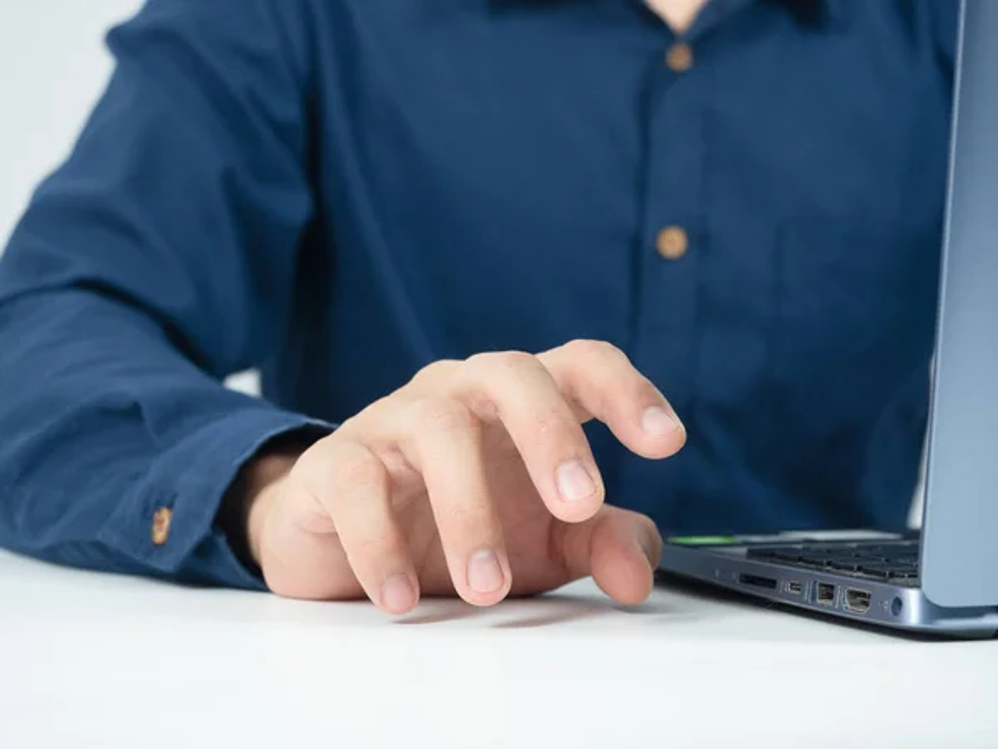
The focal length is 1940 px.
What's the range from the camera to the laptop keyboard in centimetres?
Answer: ~85.8 centimetres
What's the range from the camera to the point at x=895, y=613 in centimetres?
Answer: ~76.5 centimetres
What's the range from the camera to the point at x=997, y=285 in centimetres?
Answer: ~72.2 centimetres
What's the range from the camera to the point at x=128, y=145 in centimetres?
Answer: ~125.6 centimetres
